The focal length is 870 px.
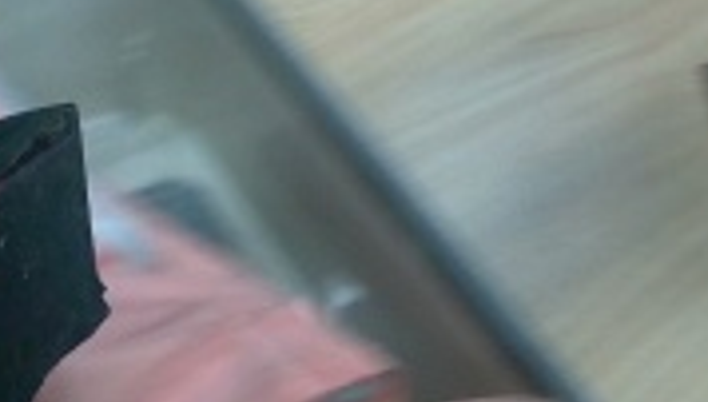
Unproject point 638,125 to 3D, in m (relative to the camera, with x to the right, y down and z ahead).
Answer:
(0.110, -0.029, 0.326)

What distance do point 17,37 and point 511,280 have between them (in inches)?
6.78

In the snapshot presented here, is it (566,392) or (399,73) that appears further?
(399,73)

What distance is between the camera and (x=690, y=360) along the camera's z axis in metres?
0.278

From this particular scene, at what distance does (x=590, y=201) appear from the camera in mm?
307

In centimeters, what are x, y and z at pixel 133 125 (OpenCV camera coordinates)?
(-7.6, -2.7, 30.4)

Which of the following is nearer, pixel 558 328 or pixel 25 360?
pixel 25 360

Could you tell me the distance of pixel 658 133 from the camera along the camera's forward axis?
1.064ft

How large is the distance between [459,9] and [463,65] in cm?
3.0

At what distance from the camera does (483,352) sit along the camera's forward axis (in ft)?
0.632

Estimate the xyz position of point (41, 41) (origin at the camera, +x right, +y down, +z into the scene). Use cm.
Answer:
(-9.5, -4.9, 26.5)

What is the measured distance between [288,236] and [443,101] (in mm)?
82

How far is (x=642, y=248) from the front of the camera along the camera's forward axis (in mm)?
298

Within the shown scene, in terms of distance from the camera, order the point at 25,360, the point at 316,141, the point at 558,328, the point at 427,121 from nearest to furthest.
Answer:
the point at 25,360 → the point at 316,141 → the point at 558,328 → the point at 427,121

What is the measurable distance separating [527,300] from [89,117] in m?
0.160

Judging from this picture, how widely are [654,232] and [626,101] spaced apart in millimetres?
59

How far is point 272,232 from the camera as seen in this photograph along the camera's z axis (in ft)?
0.953

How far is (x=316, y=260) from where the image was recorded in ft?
0.940

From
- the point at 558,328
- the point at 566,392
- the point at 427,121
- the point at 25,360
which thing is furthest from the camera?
the point at 427,121

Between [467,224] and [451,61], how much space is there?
0.073 m

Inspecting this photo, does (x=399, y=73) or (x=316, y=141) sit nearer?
(x=316, y=141)

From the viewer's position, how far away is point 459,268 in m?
0.192

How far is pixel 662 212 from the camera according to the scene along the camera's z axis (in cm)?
30.6
